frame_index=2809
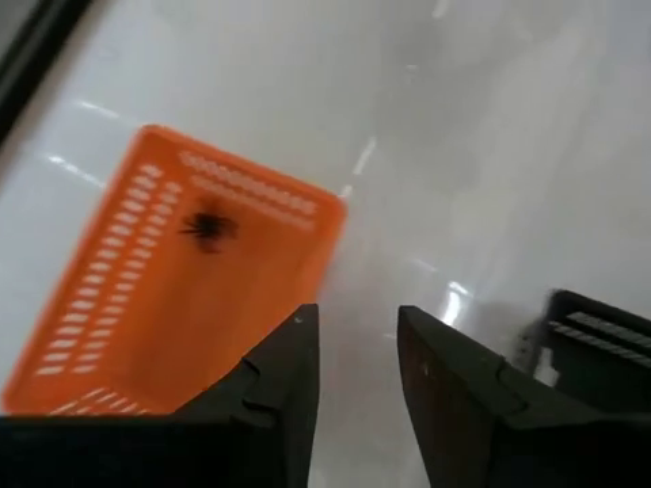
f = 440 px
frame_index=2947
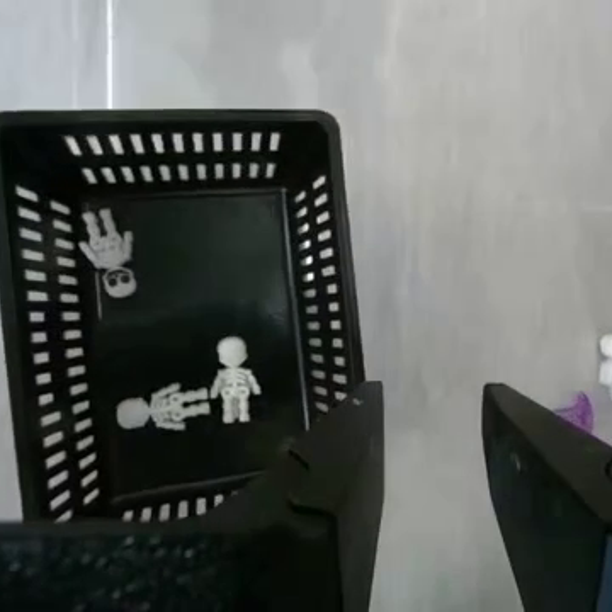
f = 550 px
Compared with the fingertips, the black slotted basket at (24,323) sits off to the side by 12.4 cm to the left.
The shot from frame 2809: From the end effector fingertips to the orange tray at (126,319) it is 18.7 cm.
